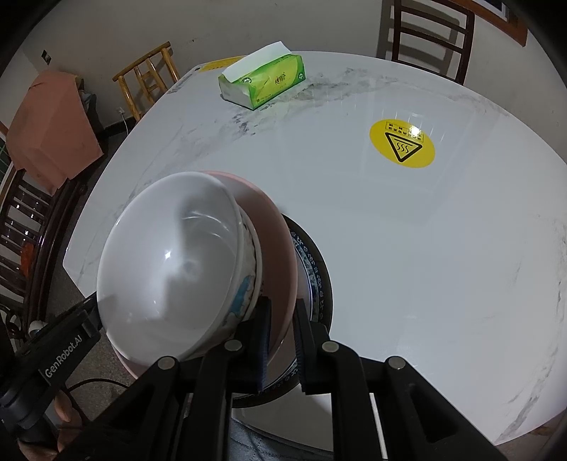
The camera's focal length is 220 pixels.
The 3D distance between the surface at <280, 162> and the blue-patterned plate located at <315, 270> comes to 15.2 centimetres.
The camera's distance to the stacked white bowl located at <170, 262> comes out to 15.1 centimetres.
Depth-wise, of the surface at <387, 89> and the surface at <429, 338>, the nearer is the surface at <429, 338>.
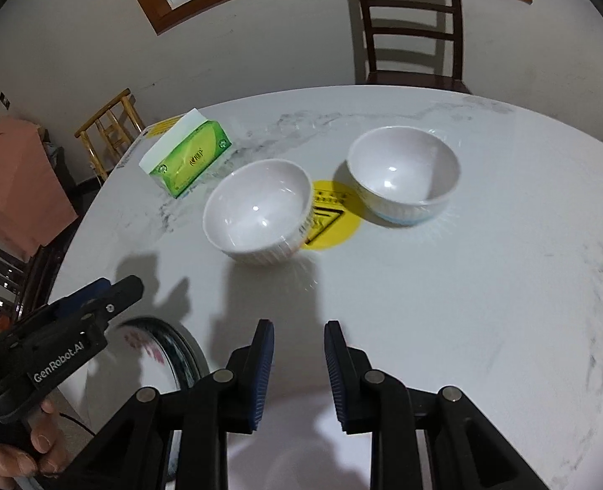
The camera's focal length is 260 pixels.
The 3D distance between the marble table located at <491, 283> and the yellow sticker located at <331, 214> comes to 19.0 centimetres.
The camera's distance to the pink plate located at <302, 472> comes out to 16.0 centimetres.
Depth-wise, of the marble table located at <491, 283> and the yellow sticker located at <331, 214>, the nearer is the marble table.
